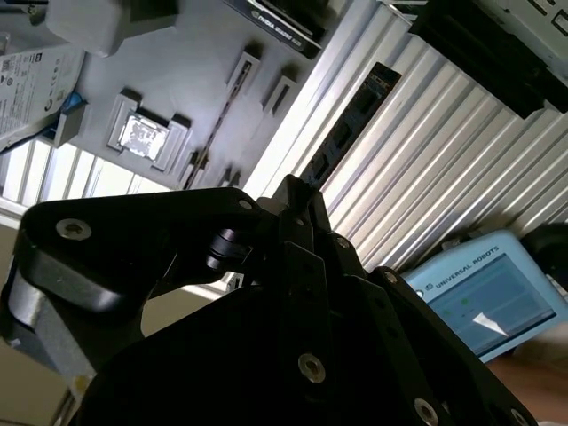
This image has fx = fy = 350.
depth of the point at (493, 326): 458 millimeters
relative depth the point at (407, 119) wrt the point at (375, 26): 44 millimeters
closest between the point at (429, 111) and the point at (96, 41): The point at (96, 41)
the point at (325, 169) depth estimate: 147 millimeters
